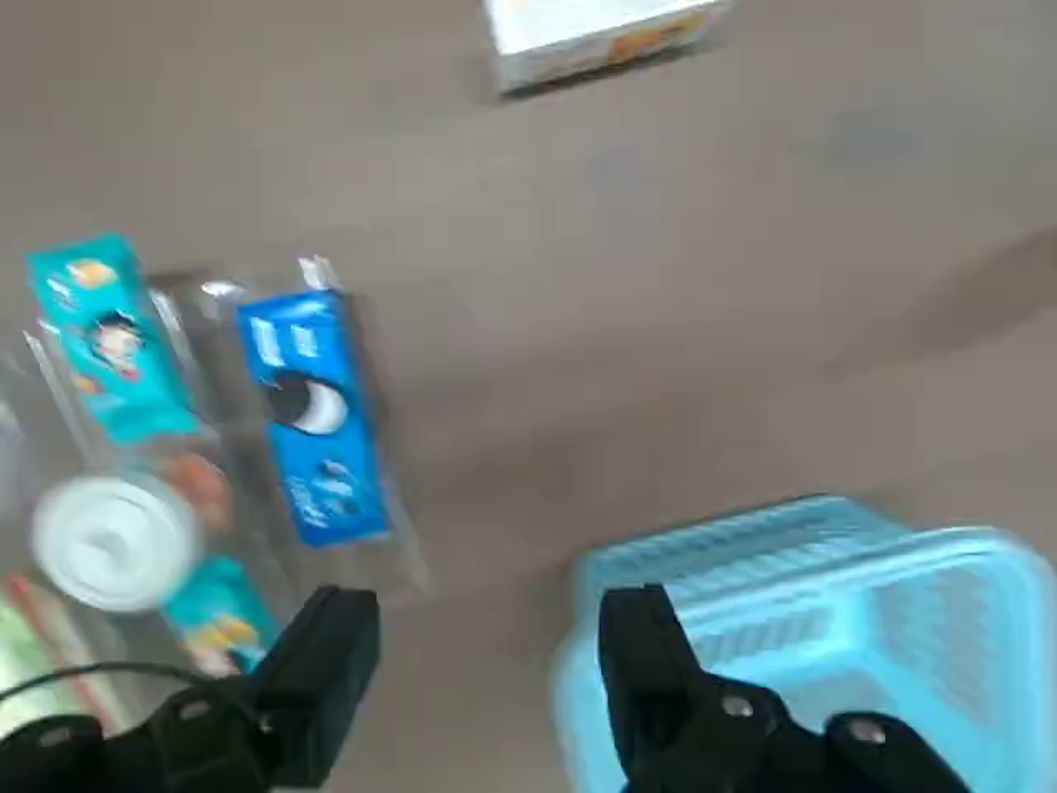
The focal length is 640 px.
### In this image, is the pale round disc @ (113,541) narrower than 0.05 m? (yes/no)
No.

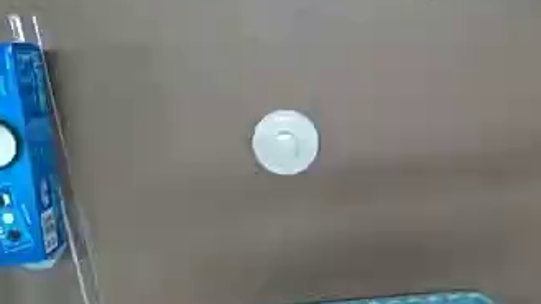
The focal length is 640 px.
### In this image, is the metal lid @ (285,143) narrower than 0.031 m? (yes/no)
No.

